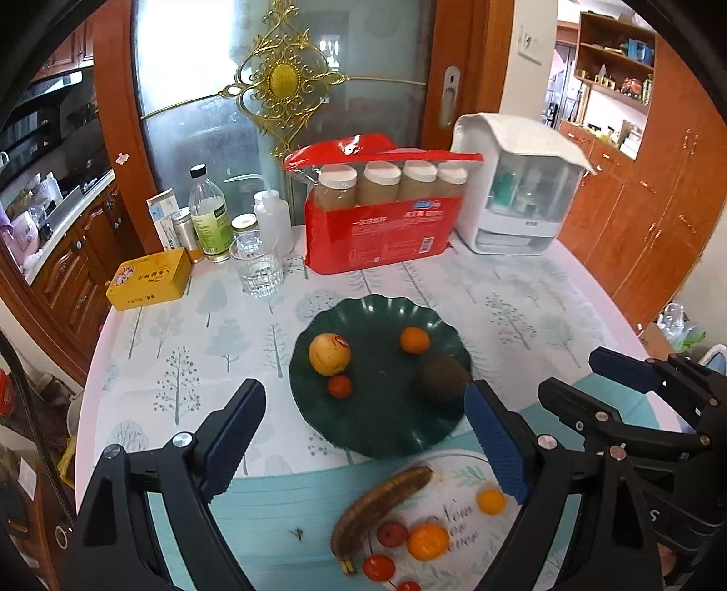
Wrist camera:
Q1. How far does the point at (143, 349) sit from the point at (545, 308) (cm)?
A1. It's about 74.2 cm.

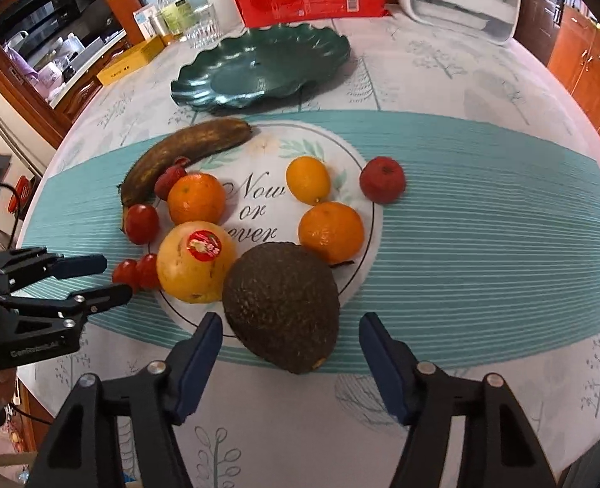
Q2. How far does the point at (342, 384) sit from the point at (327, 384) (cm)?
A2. It's about 0.9 cm.

